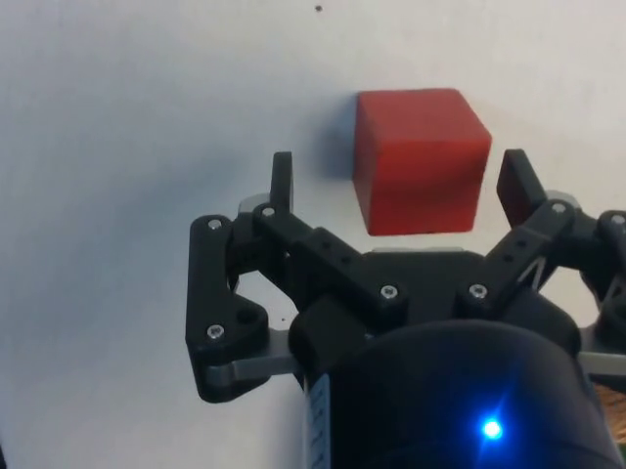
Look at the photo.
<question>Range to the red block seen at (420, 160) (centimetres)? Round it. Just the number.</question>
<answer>24</answer>
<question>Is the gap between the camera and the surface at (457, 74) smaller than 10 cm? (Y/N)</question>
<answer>N</answer>
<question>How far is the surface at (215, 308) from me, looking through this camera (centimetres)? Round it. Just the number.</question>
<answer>15</answer>
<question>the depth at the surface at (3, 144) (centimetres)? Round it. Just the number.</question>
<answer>28</answer>
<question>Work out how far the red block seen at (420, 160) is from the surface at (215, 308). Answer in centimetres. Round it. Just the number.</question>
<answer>13</answer>
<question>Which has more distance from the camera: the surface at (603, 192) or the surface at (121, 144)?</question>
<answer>surface at (603, 192)</answer>
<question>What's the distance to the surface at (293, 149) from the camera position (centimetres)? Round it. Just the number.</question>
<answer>29</answer>
